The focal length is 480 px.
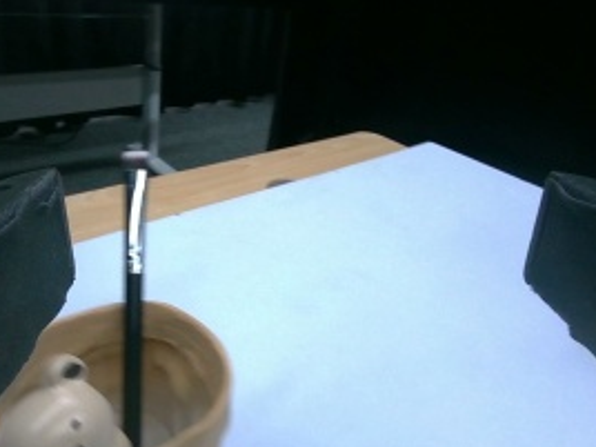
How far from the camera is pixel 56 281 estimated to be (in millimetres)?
85

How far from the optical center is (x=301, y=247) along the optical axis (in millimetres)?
382

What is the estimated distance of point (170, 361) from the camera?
18.8cm

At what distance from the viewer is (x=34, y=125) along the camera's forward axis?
1942 mm

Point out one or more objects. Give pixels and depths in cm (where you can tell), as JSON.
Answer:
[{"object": "pen", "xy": [134, 310]}, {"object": "pot", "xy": [176, 385], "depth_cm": 18.8}]

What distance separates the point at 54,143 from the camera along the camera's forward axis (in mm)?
1930

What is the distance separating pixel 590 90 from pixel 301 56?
0.787 meters

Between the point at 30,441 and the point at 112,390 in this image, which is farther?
the point at 112,390

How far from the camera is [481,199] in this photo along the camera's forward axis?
0.530 metres

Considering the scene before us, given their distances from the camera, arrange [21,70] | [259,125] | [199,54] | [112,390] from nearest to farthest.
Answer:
[112,390] < [21,70] < [199,54] < [259,125]

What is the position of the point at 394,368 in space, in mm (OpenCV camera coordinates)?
(56, 84, 288)

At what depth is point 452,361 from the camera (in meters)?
0.302

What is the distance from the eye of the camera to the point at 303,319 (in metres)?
0.310

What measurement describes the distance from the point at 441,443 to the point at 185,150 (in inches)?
77.41

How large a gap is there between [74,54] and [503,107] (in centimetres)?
143.0

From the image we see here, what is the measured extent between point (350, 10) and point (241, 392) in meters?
1.247

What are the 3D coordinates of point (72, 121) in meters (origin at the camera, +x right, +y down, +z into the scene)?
(-0.992, -0.449, 2.039)

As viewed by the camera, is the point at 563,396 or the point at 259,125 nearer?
the point at 563,396
